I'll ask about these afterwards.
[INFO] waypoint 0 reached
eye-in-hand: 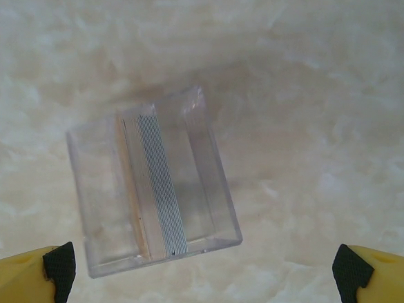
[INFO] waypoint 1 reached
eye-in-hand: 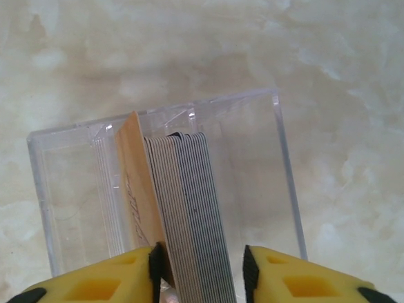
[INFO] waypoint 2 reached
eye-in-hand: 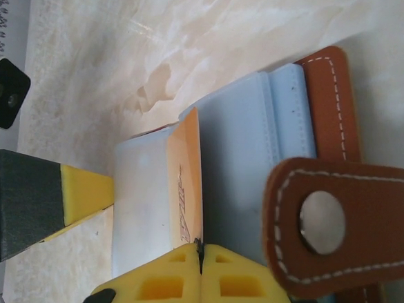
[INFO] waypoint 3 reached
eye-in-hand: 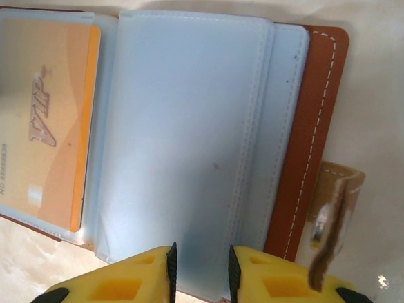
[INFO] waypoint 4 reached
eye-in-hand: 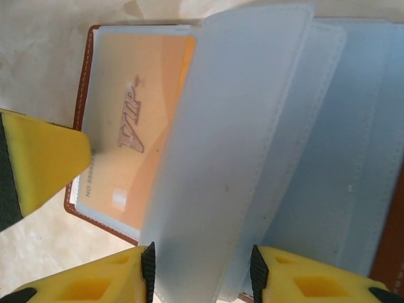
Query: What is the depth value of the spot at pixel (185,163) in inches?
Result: 4.0 in
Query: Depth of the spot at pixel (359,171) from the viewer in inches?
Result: 3.4 in
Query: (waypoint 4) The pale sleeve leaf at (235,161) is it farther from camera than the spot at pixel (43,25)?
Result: no
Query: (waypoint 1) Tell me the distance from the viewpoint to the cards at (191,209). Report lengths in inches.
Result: 3.6 in
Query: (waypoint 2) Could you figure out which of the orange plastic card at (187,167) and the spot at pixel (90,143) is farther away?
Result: the spot at pixel (90,143)
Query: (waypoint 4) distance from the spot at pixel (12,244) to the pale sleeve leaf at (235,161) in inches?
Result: 7.7 in
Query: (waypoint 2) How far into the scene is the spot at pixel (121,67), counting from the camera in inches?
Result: 8.6 in
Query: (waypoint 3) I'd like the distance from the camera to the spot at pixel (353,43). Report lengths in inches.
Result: 3.3 in
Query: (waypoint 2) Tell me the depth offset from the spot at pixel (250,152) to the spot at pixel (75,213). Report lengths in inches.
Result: 2.1 in
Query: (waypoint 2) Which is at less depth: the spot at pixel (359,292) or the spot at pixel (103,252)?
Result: the spot at pixel (359,292)
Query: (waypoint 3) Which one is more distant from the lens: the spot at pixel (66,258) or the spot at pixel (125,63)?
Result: the spot at pixel (66,258)
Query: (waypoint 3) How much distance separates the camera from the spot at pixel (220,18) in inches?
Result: 3.3 in
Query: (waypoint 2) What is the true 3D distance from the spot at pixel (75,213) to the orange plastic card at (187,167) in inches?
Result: 3.4 in
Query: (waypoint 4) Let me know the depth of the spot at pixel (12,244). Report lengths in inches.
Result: 7.8 in
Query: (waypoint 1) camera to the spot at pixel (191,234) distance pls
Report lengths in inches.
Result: 3.5 in
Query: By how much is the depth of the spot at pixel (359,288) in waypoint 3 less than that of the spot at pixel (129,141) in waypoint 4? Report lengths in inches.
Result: 1.7 in
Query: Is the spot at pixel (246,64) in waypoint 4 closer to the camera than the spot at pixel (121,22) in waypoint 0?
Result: yes
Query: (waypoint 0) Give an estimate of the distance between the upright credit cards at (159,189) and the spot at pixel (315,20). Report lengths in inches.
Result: 8.6 in
